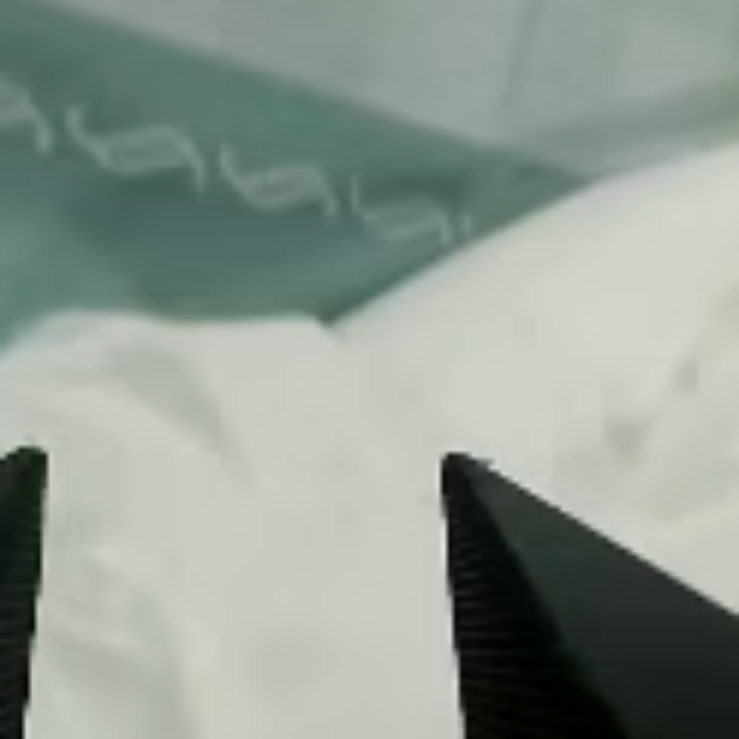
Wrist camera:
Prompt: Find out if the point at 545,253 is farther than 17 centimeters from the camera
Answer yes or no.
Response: yes

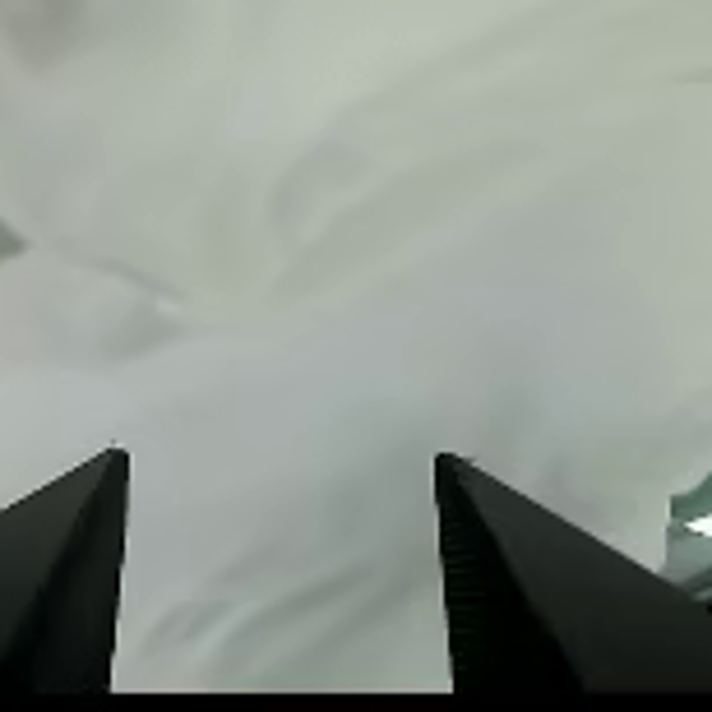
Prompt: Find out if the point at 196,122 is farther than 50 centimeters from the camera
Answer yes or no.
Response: no

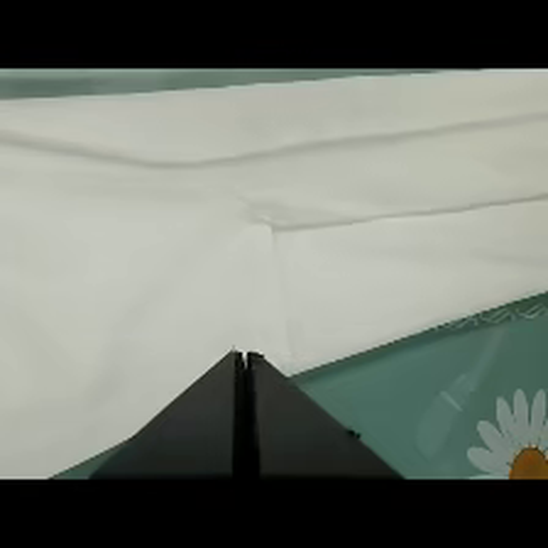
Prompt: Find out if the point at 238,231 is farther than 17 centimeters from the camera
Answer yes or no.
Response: yes

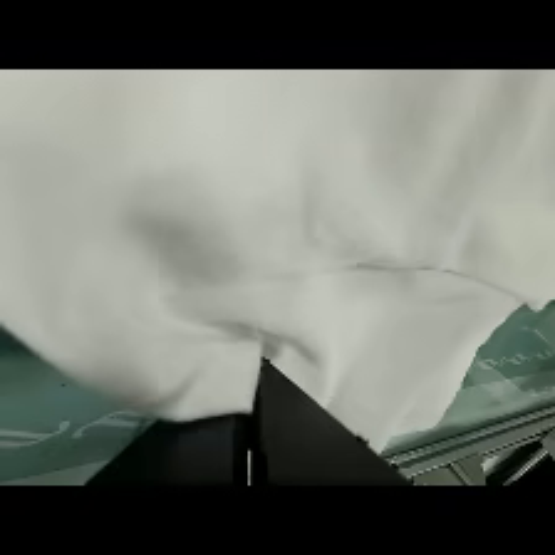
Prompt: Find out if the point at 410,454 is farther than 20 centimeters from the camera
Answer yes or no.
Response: yes

